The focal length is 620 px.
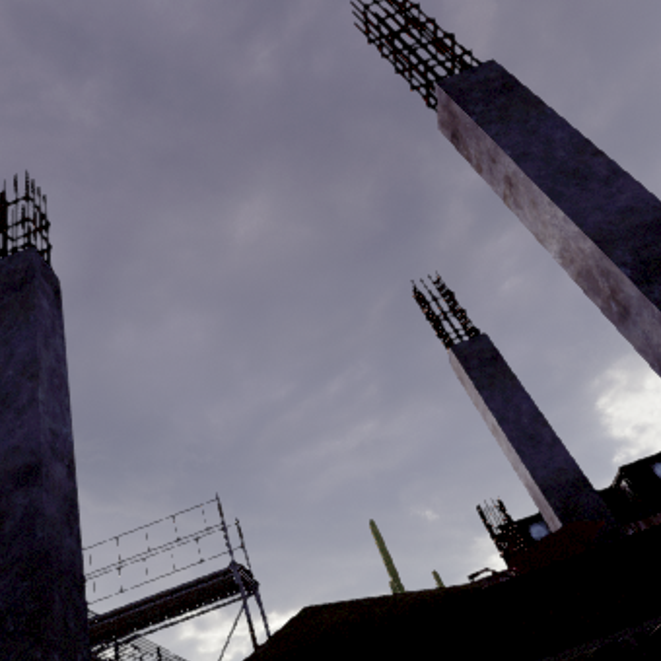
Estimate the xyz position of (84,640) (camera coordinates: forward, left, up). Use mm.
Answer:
(4371, 1735, -2114)

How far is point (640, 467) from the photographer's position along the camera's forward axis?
34011 mm

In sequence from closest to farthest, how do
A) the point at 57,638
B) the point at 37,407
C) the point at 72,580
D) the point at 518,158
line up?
the point at 57,638 < the point at 72,580 < the point at 37,407 < the point at 518,158

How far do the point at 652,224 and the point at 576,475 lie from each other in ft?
16.4

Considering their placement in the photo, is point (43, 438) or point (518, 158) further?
point (518, 158)

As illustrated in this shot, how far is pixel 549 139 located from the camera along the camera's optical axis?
555cm

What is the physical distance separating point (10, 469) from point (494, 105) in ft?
17.1

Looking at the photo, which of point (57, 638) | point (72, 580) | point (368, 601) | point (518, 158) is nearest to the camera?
point (368, 601)

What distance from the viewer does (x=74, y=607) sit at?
4.37m

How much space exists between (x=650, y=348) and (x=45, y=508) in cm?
443

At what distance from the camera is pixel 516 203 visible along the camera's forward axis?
5806 millimetres

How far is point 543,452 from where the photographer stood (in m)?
9.34

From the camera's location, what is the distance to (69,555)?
4.54m

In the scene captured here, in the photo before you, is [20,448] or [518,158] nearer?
[20,448]

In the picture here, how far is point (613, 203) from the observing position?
5.08 m

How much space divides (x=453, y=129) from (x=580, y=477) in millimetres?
5102

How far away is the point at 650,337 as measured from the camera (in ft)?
15.8

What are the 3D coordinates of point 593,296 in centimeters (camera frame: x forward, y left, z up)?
(529, -197, 32)

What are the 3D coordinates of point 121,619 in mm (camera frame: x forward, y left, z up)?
(12599, 4246, -5627)

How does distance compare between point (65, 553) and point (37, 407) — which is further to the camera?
point (37, 407)

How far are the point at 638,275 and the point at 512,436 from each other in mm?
5128

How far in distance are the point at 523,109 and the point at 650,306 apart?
7.17 ft

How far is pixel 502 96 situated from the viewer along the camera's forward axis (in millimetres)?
5945
